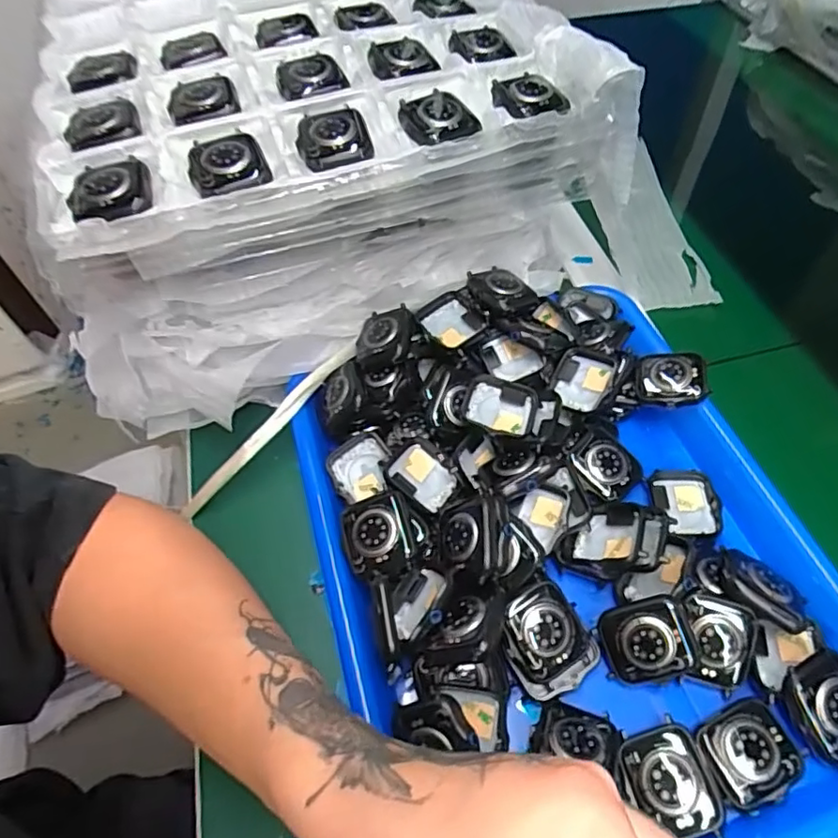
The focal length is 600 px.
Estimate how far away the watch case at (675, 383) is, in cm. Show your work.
Endpoints: (634, 379), (705, 379)
Actual size ≈ 4.5 cm
Size in pixels = 705 - 634 = 71 px
Depth = focal length * actual size / size in pixels = 600 * 4.5 / 71 = 38.0 cm
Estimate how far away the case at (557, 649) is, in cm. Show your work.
Endpoints: (514, 598), (574, 689)
Actual size ≈ 5.5 cm
Size in pixels = sqrt((574 - 514)^2 + (689 - 598)^2) = 109 px
Depth = focal length * actual size / size in pixels = 600 * 5.5 / 109 = 30.3 cm
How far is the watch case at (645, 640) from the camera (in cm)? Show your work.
Endpoints: (603, 654), (689, 631)
Actual size ≈ 4.4 cm
Size in pixels = sqrt((689 - 603)^2 + (654 - 631)^2) = 89 px
Depth = focal length * actual size / size in pixels = 600 * 4.4 / 89 = 29.7 cm
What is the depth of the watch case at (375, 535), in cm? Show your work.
Endpoints: (370, 498), (392, 575)
Actual size ≈ 4.2 cm
Size in pixels = sqrt((392 - 370)^2 + (575 - 498)^2) = 80 px
Depth = focal length * actual size / size in pixels = 600 * 4.2 / 80 = 31.5 cm
